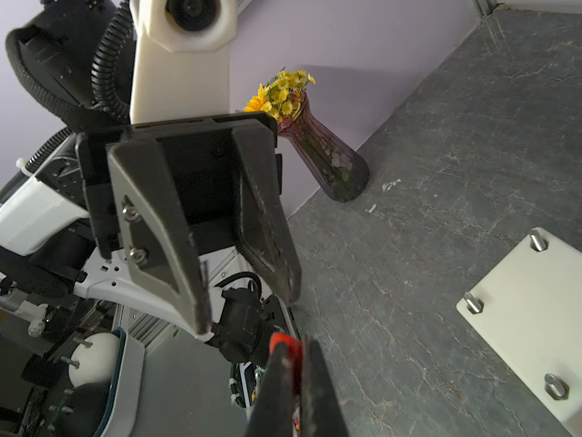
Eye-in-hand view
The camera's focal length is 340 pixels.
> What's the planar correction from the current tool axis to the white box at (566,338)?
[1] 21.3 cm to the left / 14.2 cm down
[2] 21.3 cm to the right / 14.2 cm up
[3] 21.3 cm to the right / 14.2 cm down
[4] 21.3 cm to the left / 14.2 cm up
[3] 21.3 cm to the right / 14.2 cm down
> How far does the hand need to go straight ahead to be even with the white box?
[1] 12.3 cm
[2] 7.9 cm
[1] 12.3 cm
